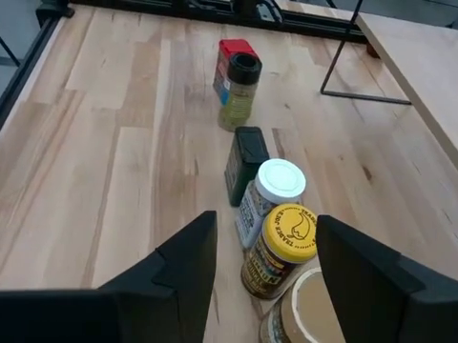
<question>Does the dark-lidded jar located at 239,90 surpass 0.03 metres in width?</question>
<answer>Yes.</answer>
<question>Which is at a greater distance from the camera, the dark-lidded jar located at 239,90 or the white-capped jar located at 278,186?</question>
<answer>dark-lidded jar</answer>
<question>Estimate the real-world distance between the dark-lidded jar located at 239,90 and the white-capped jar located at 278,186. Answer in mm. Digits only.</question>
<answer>185</answer>
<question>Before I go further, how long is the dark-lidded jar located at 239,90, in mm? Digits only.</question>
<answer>109</answer>
